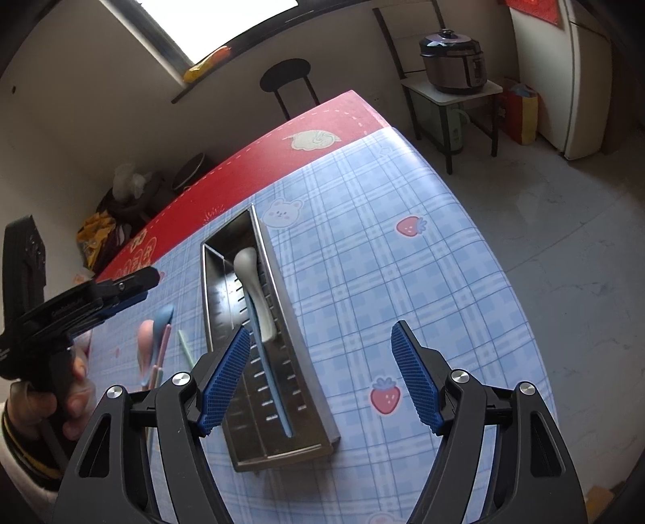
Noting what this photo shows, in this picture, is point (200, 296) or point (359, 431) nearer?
point (359, 431)

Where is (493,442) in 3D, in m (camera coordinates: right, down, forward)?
(0.128, 0.127, 0.113)

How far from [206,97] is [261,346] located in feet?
3.88

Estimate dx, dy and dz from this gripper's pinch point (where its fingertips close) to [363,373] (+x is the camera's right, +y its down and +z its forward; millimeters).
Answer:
(36, 50, 59)

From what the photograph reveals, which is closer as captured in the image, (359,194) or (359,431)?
(359,431)

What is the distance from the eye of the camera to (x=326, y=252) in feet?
0.86

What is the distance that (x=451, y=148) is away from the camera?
3.414 feet

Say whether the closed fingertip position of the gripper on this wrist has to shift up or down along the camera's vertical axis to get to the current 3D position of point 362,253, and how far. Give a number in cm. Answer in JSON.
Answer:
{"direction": "up", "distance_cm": 5.0}

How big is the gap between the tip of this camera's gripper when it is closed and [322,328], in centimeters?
9.6

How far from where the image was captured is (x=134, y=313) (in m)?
0.42

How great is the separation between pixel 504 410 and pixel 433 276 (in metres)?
0.15

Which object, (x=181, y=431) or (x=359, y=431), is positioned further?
(x=359, y=431)

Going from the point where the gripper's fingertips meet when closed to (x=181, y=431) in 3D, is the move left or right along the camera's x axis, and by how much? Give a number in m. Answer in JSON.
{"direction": "left", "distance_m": 0.038}

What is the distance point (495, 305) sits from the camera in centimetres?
15.8

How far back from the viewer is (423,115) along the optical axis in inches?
43.30

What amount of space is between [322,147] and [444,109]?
0.80 meters

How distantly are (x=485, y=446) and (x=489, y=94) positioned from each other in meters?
1.18

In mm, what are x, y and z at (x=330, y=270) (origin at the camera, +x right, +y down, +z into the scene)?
(13, 3, 249)

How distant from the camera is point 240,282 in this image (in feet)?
0.98

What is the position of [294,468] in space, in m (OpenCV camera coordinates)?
(-0.021, 0.179, 0.168)

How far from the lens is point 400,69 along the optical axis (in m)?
0.89

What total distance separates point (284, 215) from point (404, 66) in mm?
1195

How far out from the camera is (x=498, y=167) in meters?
0.94

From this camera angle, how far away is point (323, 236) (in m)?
0.27

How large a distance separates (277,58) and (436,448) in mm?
1287

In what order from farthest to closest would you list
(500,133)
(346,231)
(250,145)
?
1. (500,133)
2. (250,145)
3. (346,231)

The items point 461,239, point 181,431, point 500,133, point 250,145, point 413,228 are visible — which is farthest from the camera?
point 500,133
